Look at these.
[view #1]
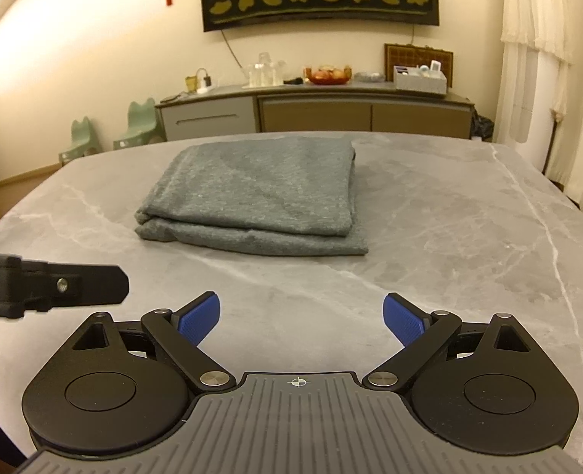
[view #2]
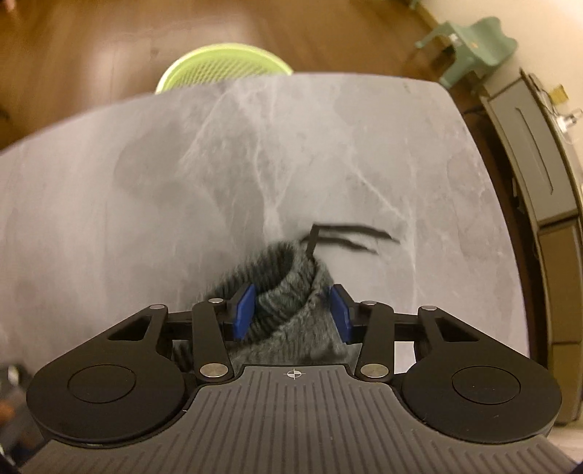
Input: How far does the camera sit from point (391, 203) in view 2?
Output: It's about 24cm away.
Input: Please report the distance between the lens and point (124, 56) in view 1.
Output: Roughly 163cm.
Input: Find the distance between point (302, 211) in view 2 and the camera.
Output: Roughly 20cm.
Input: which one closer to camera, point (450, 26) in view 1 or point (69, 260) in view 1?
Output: It's point (69, 260) in view 1.
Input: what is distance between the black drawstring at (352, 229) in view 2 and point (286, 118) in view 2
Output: About 11cm apart.
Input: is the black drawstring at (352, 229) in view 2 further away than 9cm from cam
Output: Yes
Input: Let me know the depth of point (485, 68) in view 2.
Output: That's 104cm.
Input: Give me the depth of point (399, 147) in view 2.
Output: Looks like 26cm.
